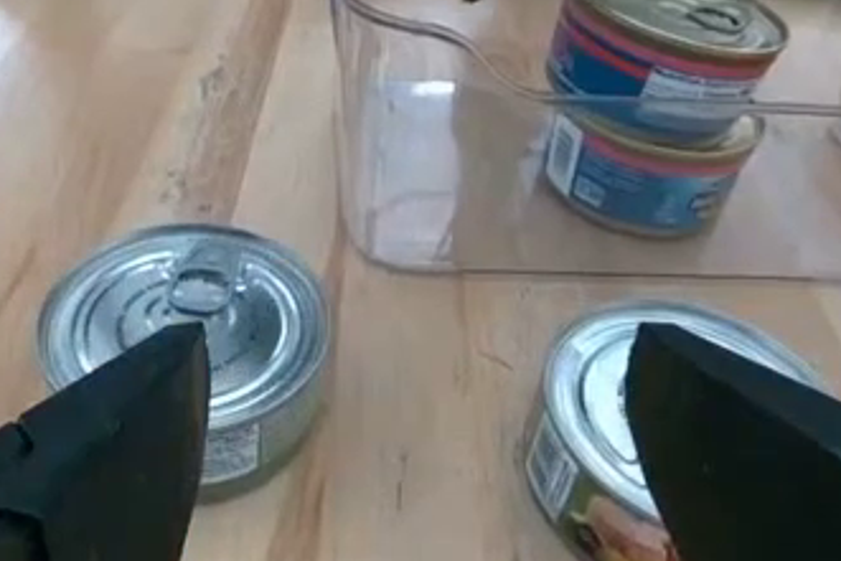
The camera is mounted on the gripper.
**Question:** Which way and how far, horizontally and vertically, to line the fingers up with the lid at pixel x=588, y=364?
**Answer:** The alignment correction needed for the lid at pixel x=588, y=364 in the tool frame is 0.067 meters right and 0.076 meters down.

**Question:** Report the distance the can at pixel x=191, y=272 lies ahead of the fingertips along the gripper's heading.
**Answer:** Moving straight along its axis, the tool tip reaches the level of the can at pixel x=191, y=272 after 0.150 meters.

**Question:** The lid at pixel x=588, y=364 — how far ahead of the fingertips along the approach axis?
**Answer:** The approach-axis offset between the TCP and the lid at pixel x=588, y=364 is 0.125 meters.

**Question:** Which way, and how far, should the hand shift sideways to be centered on the can at pixel x=191, y=272?
**Answer:** Measured sideways from the fingers, the position of the can at pixel x=191, y=272 is 0.057 meters left.

